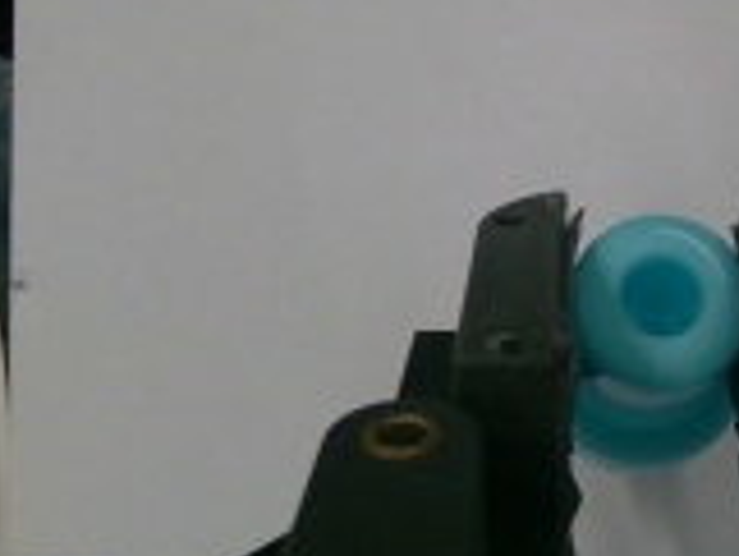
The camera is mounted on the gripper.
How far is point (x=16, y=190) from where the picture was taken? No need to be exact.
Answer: 19 centimeters
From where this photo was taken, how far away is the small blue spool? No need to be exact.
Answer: 9 centimeters
